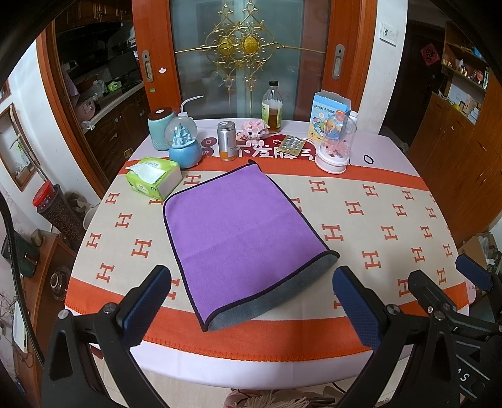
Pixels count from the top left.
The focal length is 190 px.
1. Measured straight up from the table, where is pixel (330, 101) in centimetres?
16.7cm.
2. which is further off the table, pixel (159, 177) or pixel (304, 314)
Pixel (159, 177).
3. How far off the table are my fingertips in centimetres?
23.0cm.
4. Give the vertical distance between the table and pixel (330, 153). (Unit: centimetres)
5.1cm.
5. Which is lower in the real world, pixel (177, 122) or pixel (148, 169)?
Pixel (148, 169).
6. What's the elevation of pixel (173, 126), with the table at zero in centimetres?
13.2cm.
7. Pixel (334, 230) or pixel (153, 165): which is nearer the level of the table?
Pixel (334, 230).
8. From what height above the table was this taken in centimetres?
35.4cm.
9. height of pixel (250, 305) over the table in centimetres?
1.5cm.
